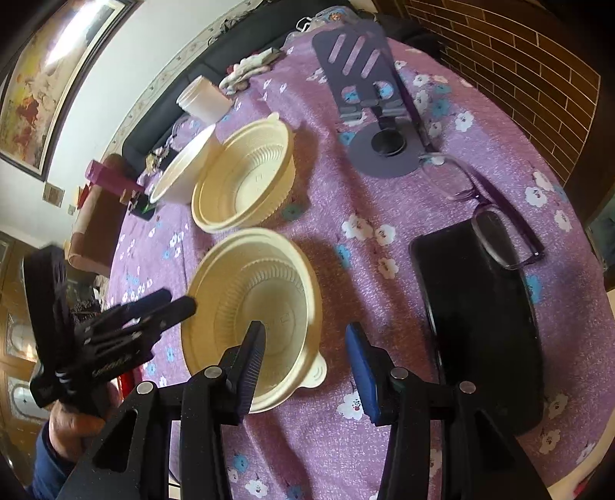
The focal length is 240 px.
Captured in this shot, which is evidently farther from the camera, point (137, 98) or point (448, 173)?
point (137, 98)

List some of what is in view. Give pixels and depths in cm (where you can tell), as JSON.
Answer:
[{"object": "flat black slab", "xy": [481, 315], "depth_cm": 12.1}, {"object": "purple floral tablecloth", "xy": [384, 442]}, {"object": "purple phone stand", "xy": [369, 96], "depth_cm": 14.6}]

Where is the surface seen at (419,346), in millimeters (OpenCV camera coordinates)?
(77, 54, 137)

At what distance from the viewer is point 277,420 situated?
174mm

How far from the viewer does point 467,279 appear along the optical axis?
13.2cm

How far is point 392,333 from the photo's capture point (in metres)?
0.137

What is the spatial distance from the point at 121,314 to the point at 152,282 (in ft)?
0.695

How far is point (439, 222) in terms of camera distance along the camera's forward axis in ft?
0.515

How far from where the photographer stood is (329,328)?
0.591 feet

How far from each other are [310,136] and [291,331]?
20.8cm

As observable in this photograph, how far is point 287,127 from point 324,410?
0.260 meters

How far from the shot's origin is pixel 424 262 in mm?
151

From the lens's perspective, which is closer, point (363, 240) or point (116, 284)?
point (363, 240)

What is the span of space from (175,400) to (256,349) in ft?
0.148

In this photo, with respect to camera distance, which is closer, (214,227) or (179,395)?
(179,395)

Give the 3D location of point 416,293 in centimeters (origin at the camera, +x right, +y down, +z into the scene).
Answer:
(8.0, 2.0, 15.4)

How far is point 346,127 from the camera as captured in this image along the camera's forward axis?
23.3cm

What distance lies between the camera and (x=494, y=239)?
12.2 centimetres
